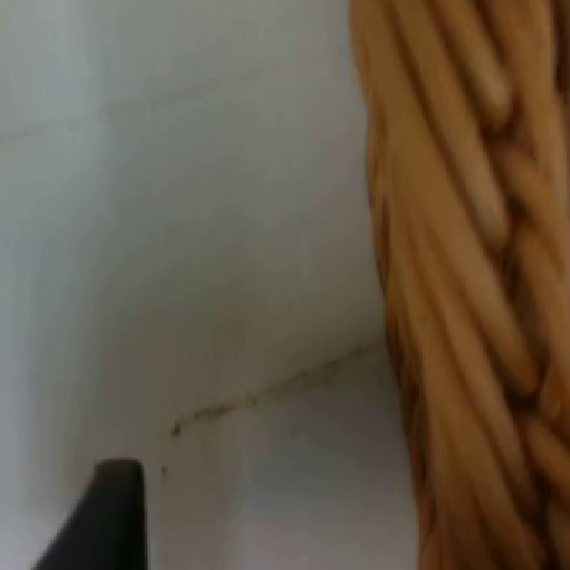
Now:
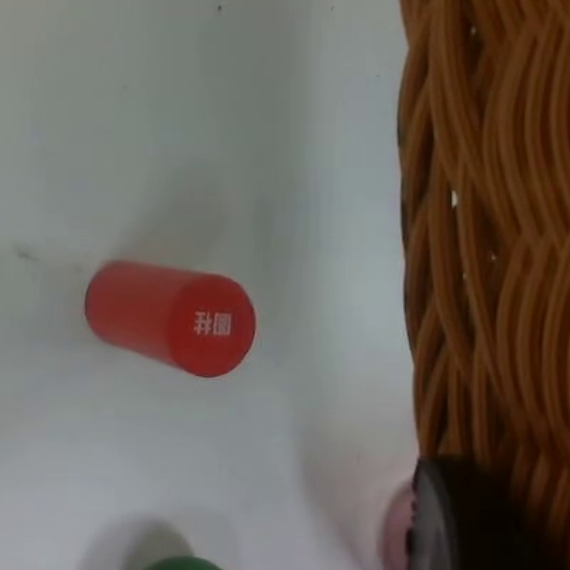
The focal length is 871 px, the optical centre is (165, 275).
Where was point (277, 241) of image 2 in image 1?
out of view
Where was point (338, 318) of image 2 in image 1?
out of view
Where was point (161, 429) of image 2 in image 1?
out of view
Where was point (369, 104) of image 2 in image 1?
out of view
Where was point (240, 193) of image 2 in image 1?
out of view
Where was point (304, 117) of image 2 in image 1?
out of view
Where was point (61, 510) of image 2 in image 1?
out of view
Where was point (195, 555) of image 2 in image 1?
out of view
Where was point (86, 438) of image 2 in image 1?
out of view
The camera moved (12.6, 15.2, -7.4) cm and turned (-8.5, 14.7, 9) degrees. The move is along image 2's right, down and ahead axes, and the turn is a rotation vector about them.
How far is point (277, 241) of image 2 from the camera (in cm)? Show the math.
Match in image 1: out of view, so can't triangulate
Depth ≈ 31.7 cm
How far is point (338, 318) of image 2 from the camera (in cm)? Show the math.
Match in image 1: out of view, so can't triangulate
Depth ≈ 33.2 cm
